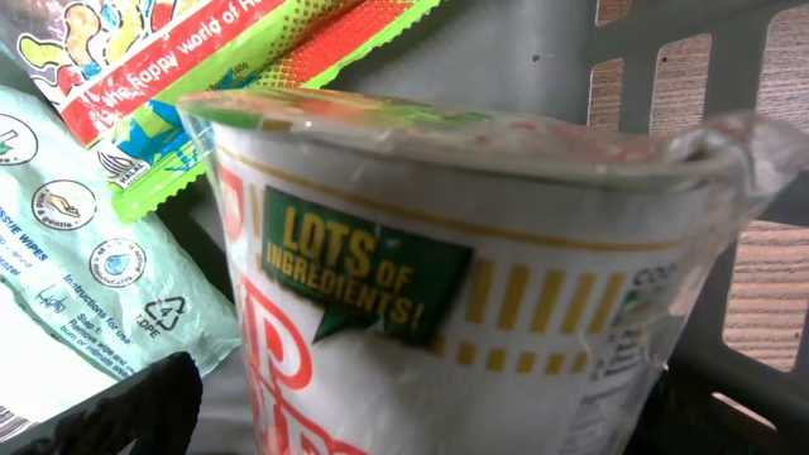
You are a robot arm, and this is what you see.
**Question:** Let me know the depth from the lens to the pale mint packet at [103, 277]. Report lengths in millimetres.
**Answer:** 104mm

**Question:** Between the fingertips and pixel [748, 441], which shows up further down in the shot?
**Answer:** pixel [748, 441]

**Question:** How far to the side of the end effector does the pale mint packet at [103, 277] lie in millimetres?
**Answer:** 76mm to the left

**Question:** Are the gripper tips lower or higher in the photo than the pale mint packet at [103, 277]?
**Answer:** lower

